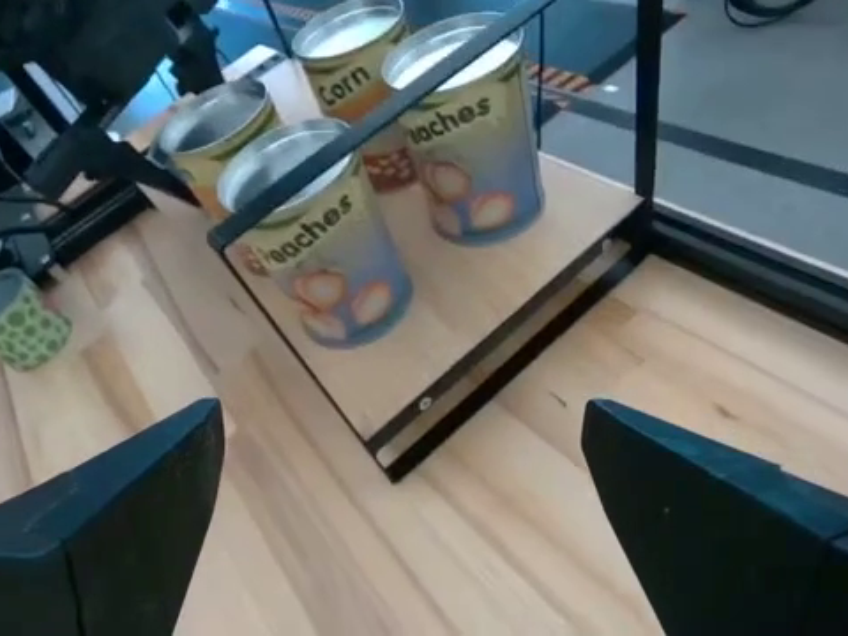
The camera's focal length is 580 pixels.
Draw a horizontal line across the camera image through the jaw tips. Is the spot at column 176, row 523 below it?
Yes.
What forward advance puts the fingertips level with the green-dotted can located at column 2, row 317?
Still 31.5cm.
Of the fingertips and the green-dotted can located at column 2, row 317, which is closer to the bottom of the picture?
The fingertips are closer to the bottom edge than the green-dotted can located at column 2, row 317.
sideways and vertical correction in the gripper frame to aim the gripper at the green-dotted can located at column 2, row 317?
Move 28.2cm to the left and 9.5cm down.
